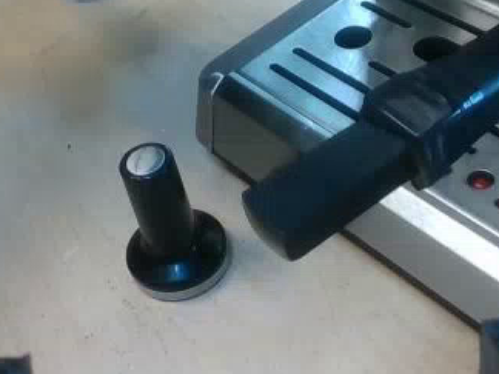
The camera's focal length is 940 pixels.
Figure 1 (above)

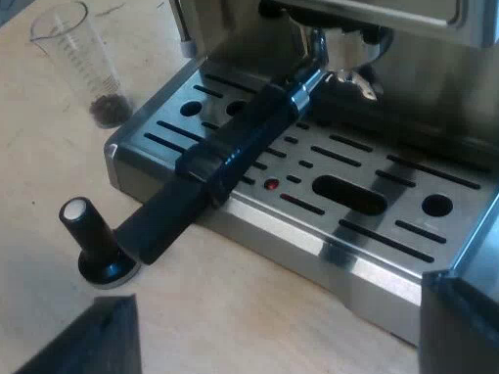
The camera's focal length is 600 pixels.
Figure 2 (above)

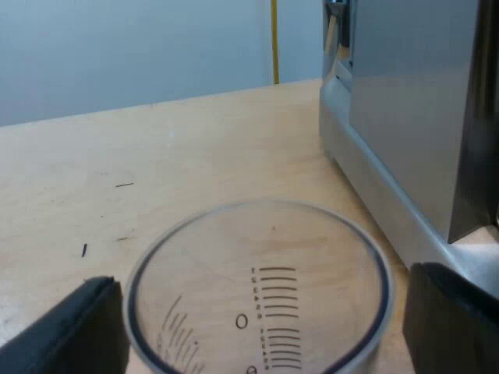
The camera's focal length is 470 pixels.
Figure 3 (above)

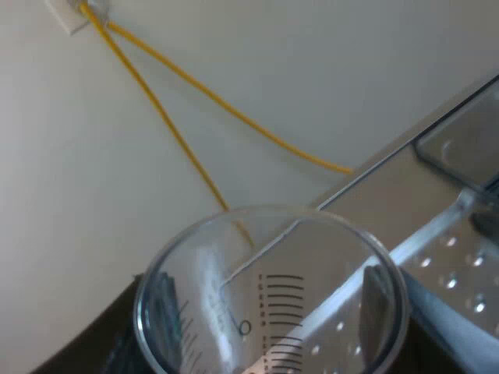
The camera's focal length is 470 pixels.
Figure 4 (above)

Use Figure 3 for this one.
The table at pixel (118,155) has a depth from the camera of 37.5 centimetres.
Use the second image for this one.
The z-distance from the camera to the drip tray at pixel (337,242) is 38.8 centimetres.
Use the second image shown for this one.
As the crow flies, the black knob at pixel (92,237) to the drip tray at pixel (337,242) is 18.4 centimetres.
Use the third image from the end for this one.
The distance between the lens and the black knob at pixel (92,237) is 44.9 centimetres.
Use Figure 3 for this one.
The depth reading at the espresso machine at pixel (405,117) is 20.6 centimetres.
